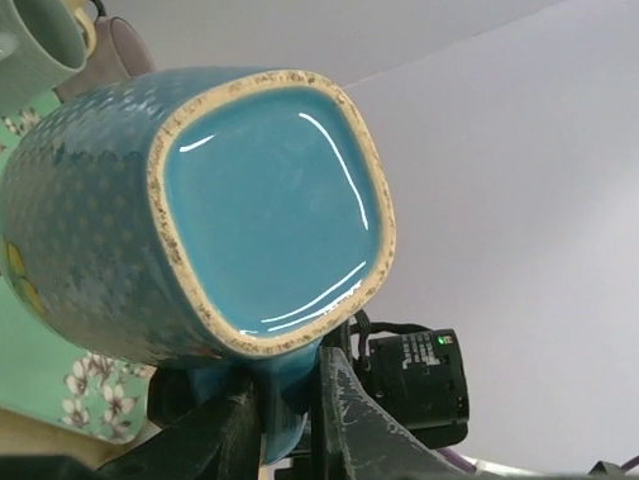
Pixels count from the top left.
As far as I can tell, point (138, 0) is 66.6 cm from the camera.
As far as I can tell, point (495, 18) is 89.0 cm from the camera.
As far as I can tell, point (629, 351) is 74.5 cm from the camera.
As far as I can tell, point (284, 329) is 10.0 cm from the camera.
As far as I can tell, point (478, 60) is 90.9 cm from the camera.
As far as I can tell, point (610, 452) is 72.1 cm from the camera.
Measured point to point, point (396, 4) and point (478, 60) are 19.4 cm apart.
